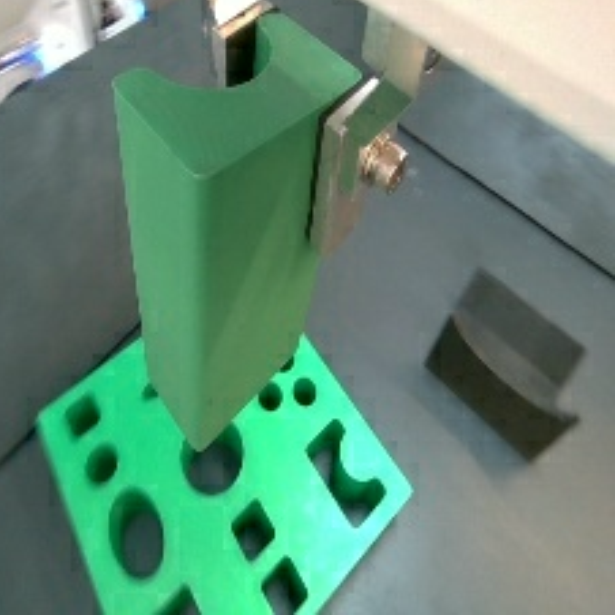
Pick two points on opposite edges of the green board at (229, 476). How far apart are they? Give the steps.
True size ≈ 28.1 cm
Edge pixels: (59, 479), (402, 474)
Apparent size = √((402 − 59)² + (479 − 474)²) = 343 px
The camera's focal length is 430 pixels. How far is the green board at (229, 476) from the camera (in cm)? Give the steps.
Distance from the camera = focal length × true size ÷ apparent size = 430 × 28.1 ÷ 343 = 35.2 cm
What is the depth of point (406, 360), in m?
0.46
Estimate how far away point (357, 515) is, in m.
0.38
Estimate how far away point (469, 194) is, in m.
0.58
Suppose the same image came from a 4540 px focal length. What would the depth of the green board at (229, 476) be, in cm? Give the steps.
Distance from the camera = focal length × true size ÷ apparent size = 4540 × 28.1 ÷ 343 = 371.9 cm
